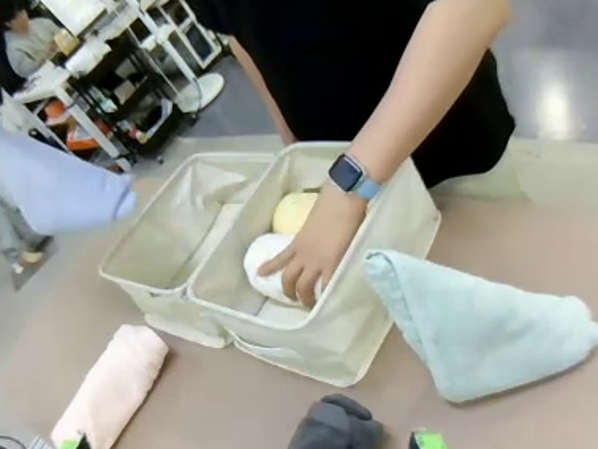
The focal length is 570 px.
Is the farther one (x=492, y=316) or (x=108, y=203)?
(x=108, y=203)

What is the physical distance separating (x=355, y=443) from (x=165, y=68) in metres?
3.248

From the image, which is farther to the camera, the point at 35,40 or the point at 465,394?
the point at 35,40

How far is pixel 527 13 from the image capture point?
2.599 metres

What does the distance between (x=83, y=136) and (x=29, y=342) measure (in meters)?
2.695

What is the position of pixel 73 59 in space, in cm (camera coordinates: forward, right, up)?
(300.2, -125.0, 95.6)

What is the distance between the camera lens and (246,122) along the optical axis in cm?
317.0

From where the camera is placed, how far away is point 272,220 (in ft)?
2.764

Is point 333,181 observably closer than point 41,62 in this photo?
Yes

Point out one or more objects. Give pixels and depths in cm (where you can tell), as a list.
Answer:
- white roll (269, 283): 72.4 cm
- yellow roll (293, 211)

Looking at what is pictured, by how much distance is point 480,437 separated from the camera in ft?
1.823

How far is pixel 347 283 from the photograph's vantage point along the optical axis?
2.052 feet

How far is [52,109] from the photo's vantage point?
11.144ft

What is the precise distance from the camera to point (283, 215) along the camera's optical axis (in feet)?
2.686

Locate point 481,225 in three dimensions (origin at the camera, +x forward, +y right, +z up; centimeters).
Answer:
(74.4, 24.4, 0.2)

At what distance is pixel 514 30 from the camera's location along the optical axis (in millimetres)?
2544

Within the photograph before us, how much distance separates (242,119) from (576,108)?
1814 millimetres

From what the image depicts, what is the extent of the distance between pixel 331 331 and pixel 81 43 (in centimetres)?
313.1
